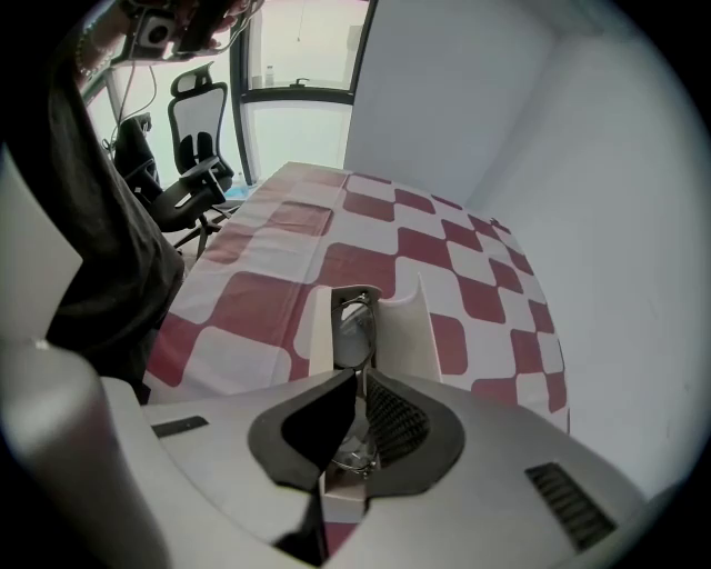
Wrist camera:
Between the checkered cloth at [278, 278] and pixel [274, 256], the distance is 31 mm.
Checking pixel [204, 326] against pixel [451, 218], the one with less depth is pixel [204, 326].
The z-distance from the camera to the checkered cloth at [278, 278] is 166 mm.
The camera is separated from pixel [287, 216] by 217 mm.
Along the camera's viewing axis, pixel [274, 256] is 179 mm out.
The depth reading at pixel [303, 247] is 193 mm.
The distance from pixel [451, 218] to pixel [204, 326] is 422 mm.
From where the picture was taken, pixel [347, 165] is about 1100 mm away.
